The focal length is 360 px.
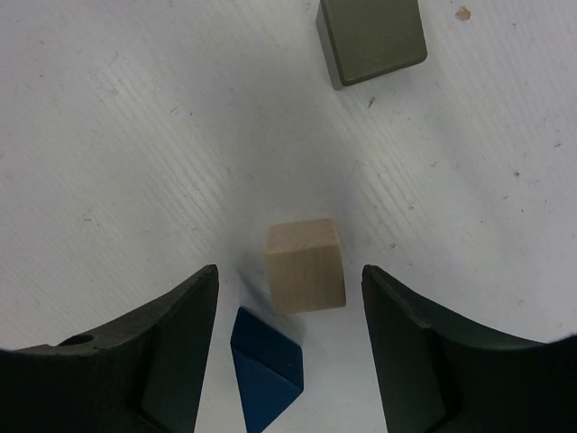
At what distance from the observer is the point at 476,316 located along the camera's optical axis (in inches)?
6.59

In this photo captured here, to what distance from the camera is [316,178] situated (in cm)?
14.8

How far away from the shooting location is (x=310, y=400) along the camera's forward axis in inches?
7.50

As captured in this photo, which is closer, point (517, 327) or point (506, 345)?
point (506, 345)

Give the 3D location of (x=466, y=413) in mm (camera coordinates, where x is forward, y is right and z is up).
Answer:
(64, 31, -35)

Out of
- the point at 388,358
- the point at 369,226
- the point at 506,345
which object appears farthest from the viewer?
the point at 369,226

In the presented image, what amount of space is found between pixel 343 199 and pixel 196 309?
75 mm

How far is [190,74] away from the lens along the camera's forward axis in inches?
5.38

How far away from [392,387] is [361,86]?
10.7 centimetres

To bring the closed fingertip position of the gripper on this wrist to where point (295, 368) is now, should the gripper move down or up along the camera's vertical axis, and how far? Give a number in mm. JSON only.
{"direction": "down", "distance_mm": 50}

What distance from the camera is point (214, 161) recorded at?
147 millimetres

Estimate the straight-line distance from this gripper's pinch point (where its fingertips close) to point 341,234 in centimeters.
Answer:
2.5

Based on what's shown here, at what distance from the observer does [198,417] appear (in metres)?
0.195

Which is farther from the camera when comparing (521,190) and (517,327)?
(517,327)

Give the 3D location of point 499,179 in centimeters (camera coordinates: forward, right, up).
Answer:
(14.7, 8.5, 1.8)

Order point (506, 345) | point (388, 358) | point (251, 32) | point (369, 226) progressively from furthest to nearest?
point (369, 226) > point (251, 32) > point (388, 358) > point (506, 345)

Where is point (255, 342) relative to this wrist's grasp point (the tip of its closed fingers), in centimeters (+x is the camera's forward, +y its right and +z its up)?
(1.0, -1.7, -3.6)

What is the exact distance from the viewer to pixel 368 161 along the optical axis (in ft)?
0.479

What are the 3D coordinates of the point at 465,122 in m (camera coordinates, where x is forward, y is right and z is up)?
(0.140, 0.068, 0.040)

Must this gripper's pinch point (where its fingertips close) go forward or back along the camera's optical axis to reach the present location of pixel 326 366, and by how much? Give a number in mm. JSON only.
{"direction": "forward", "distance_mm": 32}

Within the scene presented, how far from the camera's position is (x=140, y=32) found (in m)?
0.132

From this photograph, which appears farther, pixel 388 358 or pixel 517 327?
pixel 517 327

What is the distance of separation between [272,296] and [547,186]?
0.124m

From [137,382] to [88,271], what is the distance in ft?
0.378

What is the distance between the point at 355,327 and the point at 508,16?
14.2 centimetres

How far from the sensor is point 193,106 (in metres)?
0.140

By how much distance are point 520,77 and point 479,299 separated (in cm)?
9.6
